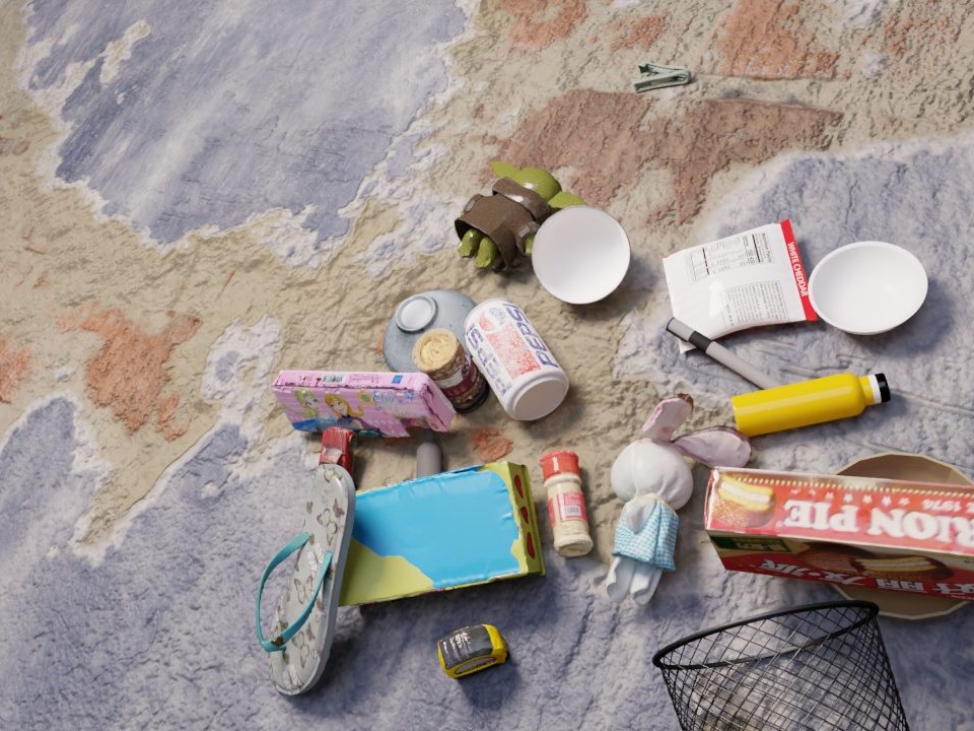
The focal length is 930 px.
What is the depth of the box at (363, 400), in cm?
109.2
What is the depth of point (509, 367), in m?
1.02
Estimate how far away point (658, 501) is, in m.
0.87
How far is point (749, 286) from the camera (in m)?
1.00
